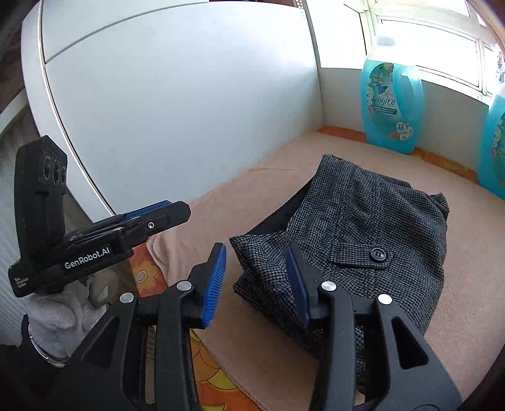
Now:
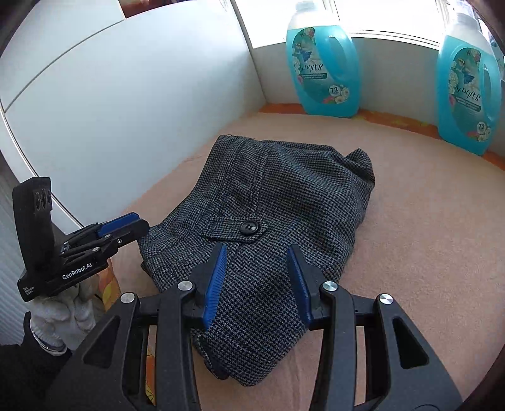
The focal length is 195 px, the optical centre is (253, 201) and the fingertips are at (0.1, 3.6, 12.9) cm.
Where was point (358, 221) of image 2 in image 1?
[446, 254]
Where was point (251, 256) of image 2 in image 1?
[390, 281]
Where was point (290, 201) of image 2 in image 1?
[406, 233]
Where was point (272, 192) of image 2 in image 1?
[391, 223]
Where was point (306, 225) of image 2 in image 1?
[421, 255]
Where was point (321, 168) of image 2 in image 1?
[422, 206]
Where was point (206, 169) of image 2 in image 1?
[315, 188]
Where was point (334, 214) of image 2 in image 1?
[439, 247]
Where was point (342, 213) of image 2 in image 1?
[443, 248]
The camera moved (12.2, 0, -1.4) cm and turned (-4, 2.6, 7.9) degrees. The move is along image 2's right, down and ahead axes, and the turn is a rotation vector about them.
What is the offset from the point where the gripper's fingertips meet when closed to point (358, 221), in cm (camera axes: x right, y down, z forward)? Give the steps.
Match in image 1: (446, 254)
Lens distortion: too large to triangulate
Depth by eye ≈ 16.0 cm
Right of the camera ≈ 9.6 cm
Down from the camera ≈ 1.8 cm
Offset = (right, down, depth) − fingertips = (9.6, 1.8, 16.0) − (0.1, 3.6, 12.9) = (9.5, -1.8, 3.1) cm
Would closing now pinch that exact spot? no
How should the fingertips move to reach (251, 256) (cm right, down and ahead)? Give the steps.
Match in image 1: (390, 281)
Lens distortion: too large to triangulate
Depth by eye ≈ 15.2 cm
Right of the camera = (x − centre x) × depth ÷ focal length = (251 − 253) × 15.2 ÷ 195 = -0.2 cm
Down from the camera = (y − centre y) × depth ÷ focal length = (256 − 201) × 15.2 ÷ 195 = 4.3 cm
Offset = (right, down, depth) − fingertips = (-0.2, 4.3, 15.2) − (0.1, 3.6, 12.9) = (-0.3, 0.7, 2.3) cm
Would closing now pinch that exact spot? no
